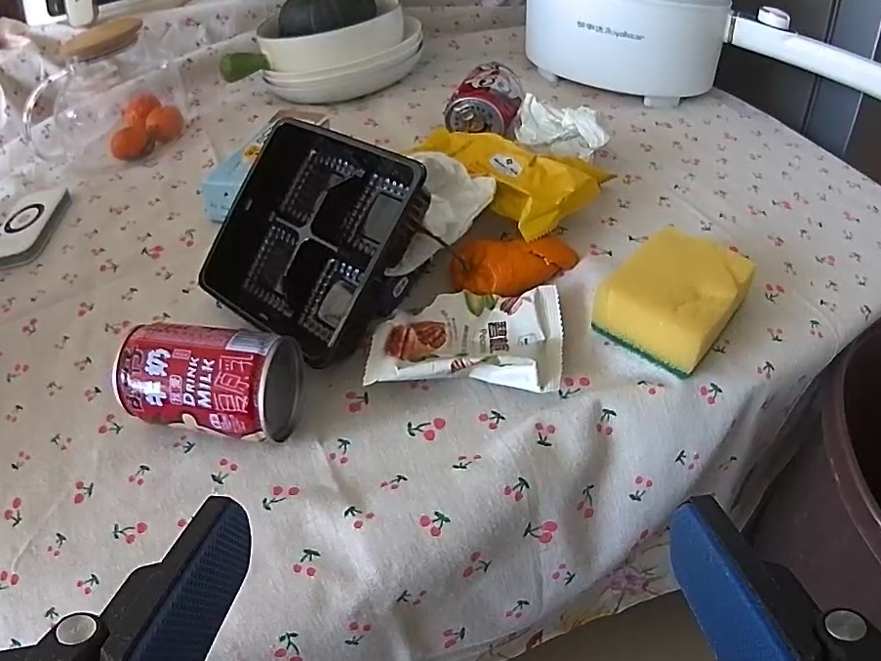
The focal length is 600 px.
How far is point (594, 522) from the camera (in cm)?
28.0
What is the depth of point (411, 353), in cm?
30.0
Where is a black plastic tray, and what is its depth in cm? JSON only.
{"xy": [327, 209], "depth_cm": 32.3}
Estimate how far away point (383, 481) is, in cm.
26.2
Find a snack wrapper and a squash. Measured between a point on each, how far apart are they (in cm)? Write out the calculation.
Snack wrapper: pixel (473, 337), depth ≈ 32.4 cm
Squash: pixel (338, 2), depth ≈ 50.2 cm
Offset across the image ≈ 34.7 cm
Depth offset = 50.2 - 32.4 = 17.8 cm
Straight-line distance = √(offset across the image² + depth offset²) = √(34.7² + 17.8²) = 39.0 cm
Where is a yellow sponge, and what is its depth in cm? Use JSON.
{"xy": [679, 288], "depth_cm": 29.8}
